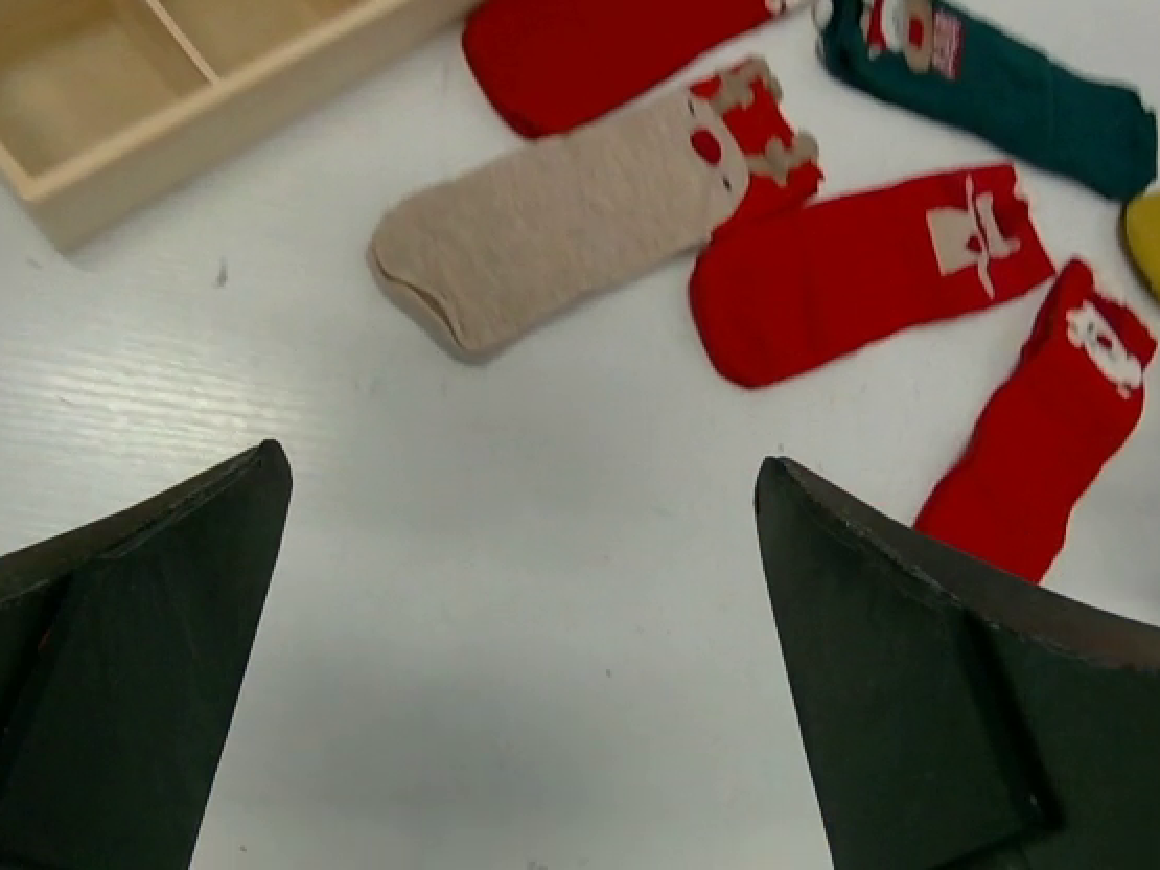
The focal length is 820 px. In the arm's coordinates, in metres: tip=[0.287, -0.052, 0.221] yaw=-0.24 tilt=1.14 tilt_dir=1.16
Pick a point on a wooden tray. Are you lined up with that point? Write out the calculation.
Wooden tray: at (118, 24)
Going straight down, the gripper lands at: (362, 523)
Offset right in the image ≈ -0.117 m
Offset up in the image ≈ 0.205 m
Image right, in the arm's axes = (cos(yaw), sin(yaw)) = (cos(-0.24), sin(-0.24)) = (0.971, -0.238)
Image up, in the arm's axes = (-sin(yaw), cos(yaw)) = (0.238, 0.971)
Move = offset right × image right + offset up × image up = -0.117 × (0.971, -0.238) + 0.205 × (0.238, 0.971) = (-0.065, 0.227) m
New position = tip + move = (0.287, -0.052) + (-0.065, 0.227) = (0.222, 0.175) m
Length of the move = √((-0.065)² + 0.227²) = 0.236 m
Lined up (within 0.02 m)? 0.236 ≥ 0.02, so no
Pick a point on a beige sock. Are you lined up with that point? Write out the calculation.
Beige sock: at (483, 254)
Going straight down, the gripper lands at: (362, 523)
Offset right in the image ≈ 0.045 m
Offset up in the image ≈ 0.120 m
Image right, in the arm's axes = (cos(yaw), sin(yaw)) = (cos(-0.24), sin(-0.24)) = (0.971, -0.238)
Image up, in the arm's axes = (-sin(yaw), cos(yaw)) = (0.238, 0.971)
Move = offset right × image right + offset up × image up = 0.045 × (0.971, -0.238) + 0.120 × (0.238, 0.971) = (0.072, 0.106) m
New position = tip + move = (0.287, -0.052) + (0.072, 0.106) = (0.359, 0.054) m
Length of the move = √(0.072² + 0.106²) = 0.128 m
Lined up (within 0.02 m)? 0.128 ≥ 0.02, so no
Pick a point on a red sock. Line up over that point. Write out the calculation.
Red sock: at (1060, 419)
Going straight down, the gripper lands at: (362, 523)
Offset right in the image ≈ 0.391 m
Offset up in the image ≈ 0.068 m
Image right, in the arm's axes = (cos(yaw), sin(yaw)) = (cos(-0.24), sin(-0.24)) = (0.971, -0.238)
Image up, in the arm's axes = (-sin(yaw), cos(yaw)) = (0.238, 0.971)
Move = offset right × image right + offset up × image up = 0.391 × (0.971, -0.238) + 0.068 × (0.238, 0.971) = (0.396, -0.027) m
New position = tip + move = (0.287, -0.052) + (0.396, -0.027) = (0.683, -0.079) m
Length of the move = √(0.396² + (-0.027)²) = 0.397 m
Already lined up (within 0.02 m)? 0.397 ≥ 0.02, so no
